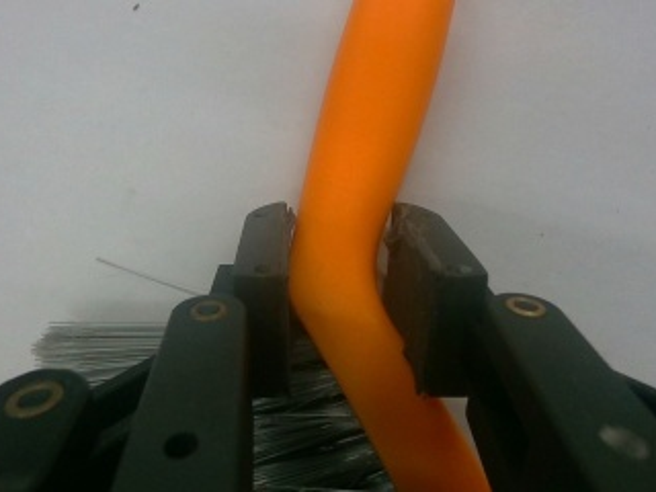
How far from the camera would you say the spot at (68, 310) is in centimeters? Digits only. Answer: 11.0
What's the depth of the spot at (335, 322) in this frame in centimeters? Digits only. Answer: 8.6
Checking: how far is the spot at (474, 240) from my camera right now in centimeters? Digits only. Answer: 11.1
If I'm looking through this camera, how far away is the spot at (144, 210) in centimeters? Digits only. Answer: 11.5
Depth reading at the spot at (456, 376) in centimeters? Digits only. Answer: 8.0
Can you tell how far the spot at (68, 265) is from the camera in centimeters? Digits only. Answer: 11.2
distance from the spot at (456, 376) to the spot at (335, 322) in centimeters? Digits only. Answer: 2.4
